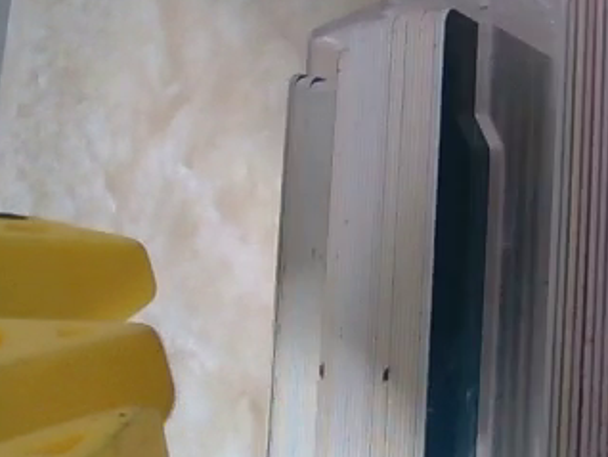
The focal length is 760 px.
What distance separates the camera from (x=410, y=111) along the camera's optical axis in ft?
0.33

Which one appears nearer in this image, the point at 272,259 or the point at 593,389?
the point at 593,389

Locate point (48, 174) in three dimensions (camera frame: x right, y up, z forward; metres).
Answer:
(-0.159, 0.035, 0.505)

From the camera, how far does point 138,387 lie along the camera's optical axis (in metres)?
0.12

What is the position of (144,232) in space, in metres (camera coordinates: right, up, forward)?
(-0.072, -0.001, 0.366)

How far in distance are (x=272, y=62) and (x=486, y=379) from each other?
0.19m

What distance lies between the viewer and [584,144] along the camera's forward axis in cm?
7.8

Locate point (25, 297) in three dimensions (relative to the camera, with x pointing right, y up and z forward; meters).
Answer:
(-0.062, -0.015, 0.184)

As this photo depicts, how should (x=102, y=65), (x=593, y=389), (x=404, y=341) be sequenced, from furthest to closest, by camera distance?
(x=102, y=65)
(x=404, y=341)
(x=593, y=389)

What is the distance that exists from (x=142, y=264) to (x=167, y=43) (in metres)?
0.19

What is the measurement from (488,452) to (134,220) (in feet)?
0.99

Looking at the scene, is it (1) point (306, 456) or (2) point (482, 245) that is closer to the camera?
(2) point (482, 245)

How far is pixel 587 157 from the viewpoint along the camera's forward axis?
0.255 feet

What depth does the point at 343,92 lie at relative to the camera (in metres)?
0.11

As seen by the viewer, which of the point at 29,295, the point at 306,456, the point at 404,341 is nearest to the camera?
the point at 404,341

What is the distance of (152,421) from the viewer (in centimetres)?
9.6

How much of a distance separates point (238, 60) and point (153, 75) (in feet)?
0.27

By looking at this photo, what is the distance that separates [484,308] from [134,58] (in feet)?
1.06

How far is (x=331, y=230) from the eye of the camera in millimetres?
110

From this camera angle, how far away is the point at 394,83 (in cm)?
10.2

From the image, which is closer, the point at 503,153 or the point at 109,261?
the point at 503,153

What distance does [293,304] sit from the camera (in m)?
0.13
